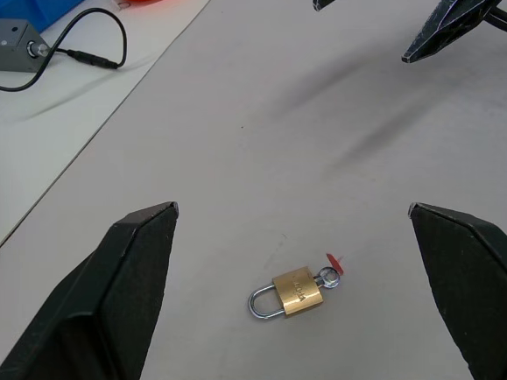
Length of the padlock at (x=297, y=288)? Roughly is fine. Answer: Approximately 0.06 metres
